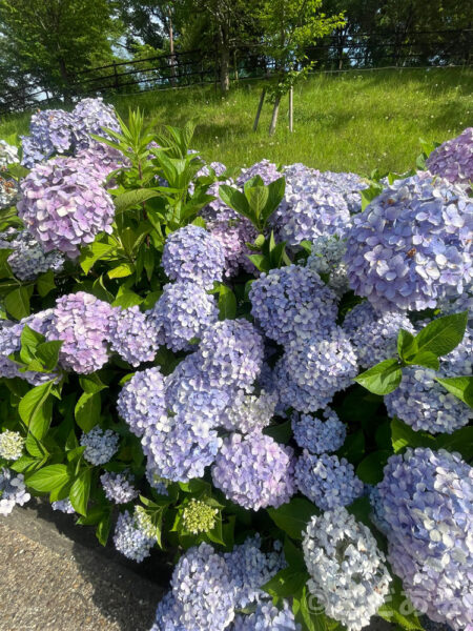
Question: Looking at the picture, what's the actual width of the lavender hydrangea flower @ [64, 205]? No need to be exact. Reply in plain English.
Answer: The span of the lavender hydrangea flower @ [64, 205] from edge to edge is 7 inches.

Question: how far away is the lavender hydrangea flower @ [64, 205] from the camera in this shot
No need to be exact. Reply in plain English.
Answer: The lavender hydrangea flower @ [64, 205] has a depth from the camera of 35 inches.

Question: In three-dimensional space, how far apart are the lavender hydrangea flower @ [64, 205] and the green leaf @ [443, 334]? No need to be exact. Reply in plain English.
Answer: The distance from the lavender hydrangea flower @ [64, 205] to the green leaf @ [443, 334] is 29 inches.

